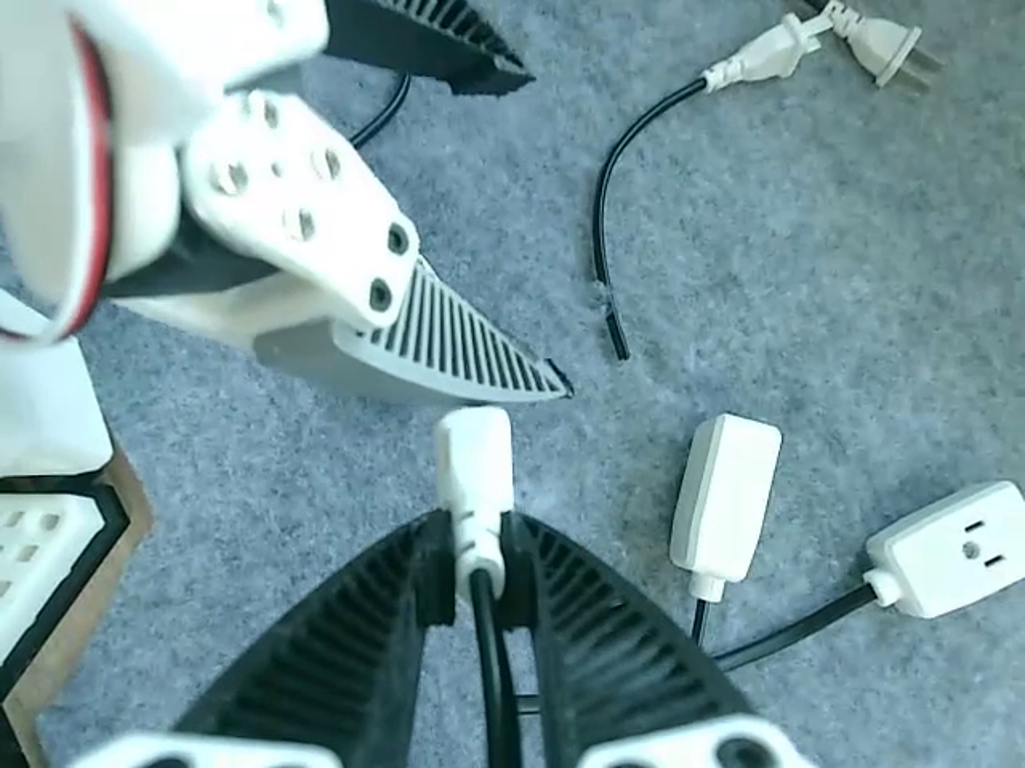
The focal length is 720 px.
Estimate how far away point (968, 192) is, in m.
0.292
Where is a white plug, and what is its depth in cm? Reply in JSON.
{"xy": [734, 452], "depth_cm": 22.0}
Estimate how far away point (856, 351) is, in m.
0.267
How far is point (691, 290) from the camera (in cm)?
26.4
